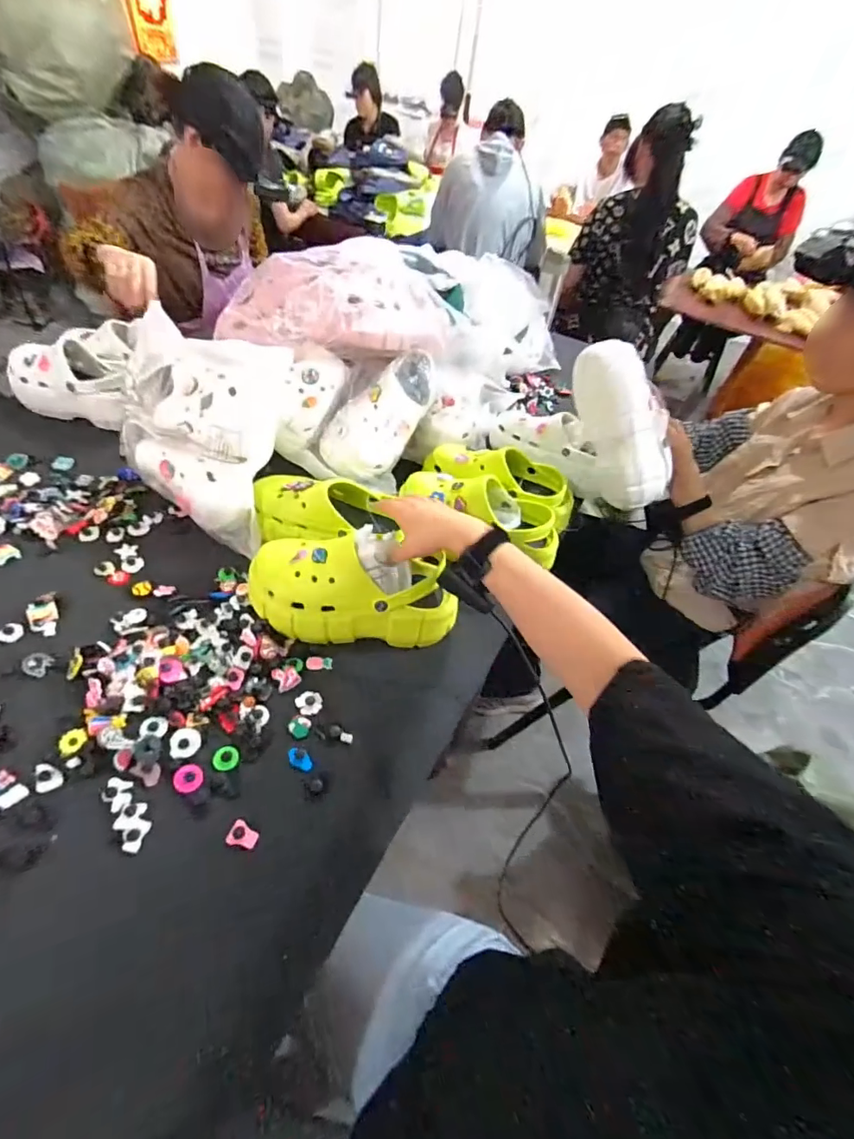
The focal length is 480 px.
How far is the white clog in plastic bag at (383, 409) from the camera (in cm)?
75.2
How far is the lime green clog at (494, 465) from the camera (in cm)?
78.4
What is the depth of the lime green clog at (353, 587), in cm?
59.0
